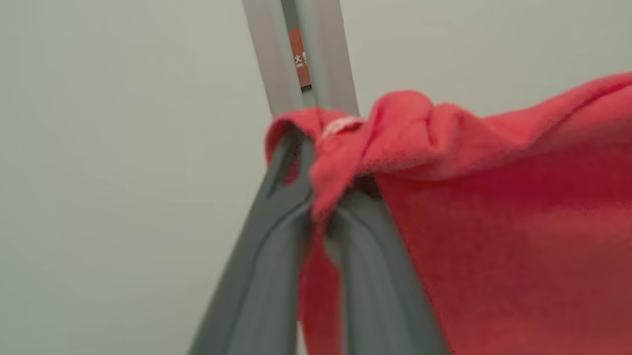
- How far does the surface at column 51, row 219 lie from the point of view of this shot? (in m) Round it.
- 0.36 meters
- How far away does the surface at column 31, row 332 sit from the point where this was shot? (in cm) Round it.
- 39 centimeters
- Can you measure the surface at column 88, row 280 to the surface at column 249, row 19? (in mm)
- 257 millimeters
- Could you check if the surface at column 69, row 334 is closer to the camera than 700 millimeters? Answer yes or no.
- yes
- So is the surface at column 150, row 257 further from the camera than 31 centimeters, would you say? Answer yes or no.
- yes
